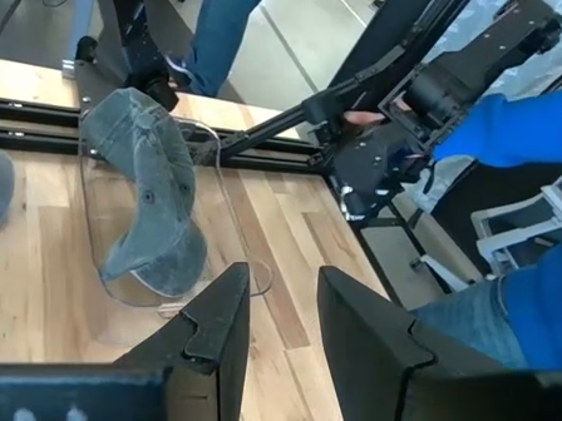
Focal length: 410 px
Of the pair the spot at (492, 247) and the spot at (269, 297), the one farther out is the spot at (492, 247).
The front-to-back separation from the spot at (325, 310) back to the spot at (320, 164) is 0.670 meters.
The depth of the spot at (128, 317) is 0.421 meters.
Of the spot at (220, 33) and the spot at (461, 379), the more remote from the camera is the spot at (220, 33).
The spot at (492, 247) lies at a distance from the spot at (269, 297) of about 1.513 meters.
